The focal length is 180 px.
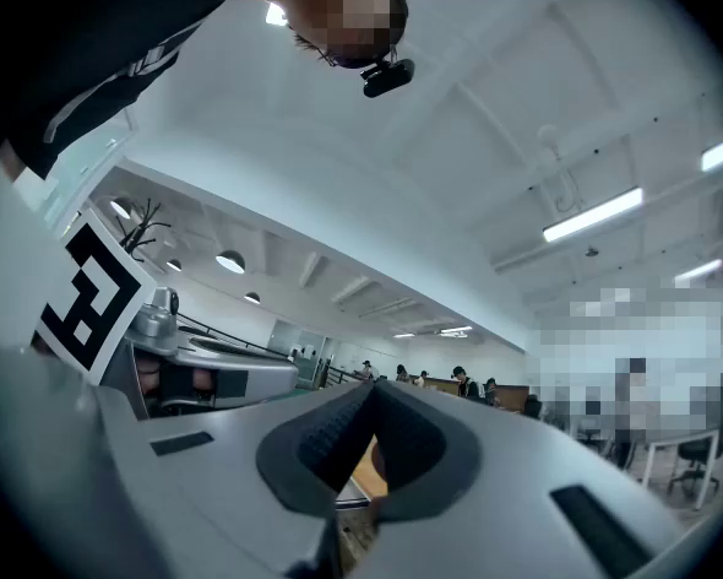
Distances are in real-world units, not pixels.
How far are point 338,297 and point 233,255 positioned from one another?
380.2cm

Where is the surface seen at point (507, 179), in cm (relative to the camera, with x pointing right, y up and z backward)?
(179.8, 138.3, -169.3)

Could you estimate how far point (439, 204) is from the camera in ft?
7.91

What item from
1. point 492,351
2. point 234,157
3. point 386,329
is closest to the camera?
point 234,157

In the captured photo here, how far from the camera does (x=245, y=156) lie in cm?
132.4

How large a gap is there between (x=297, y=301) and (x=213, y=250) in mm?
2999

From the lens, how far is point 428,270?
80.75 inches

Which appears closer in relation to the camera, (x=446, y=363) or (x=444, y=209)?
(x=444, y=209)

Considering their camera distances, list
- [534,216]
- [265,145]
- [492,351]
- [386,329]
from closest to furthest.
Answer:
[265,145], [534,216], [492,351], [386,329]

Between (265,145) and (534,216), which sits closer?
(265,145)

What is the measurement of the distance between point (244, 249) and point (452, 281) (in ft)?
16.53

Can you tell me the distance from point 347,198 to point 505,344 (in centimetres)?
358.1

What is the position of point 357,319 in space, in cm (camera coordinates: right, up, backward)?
(-16.1, -108.8, -661.0)

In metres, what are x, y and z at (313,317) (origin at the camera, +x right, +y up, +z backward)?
(-1.640, -0.928, -6.107)

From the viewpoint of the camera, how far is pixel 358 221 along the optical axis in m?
1.75

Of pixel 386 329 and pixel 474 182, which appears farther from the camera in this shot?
pixel 386 329

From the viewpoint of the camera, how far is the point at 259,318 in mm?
5493

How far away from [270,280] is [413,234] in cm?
509.0

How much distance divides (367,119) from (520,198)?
218.6cm

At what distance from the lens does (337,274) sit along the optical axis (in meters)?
5.00

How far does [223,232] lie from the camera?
3.96 m

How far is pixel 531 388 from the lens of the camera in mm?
3133

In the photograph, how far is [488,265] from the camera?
281.9 cm
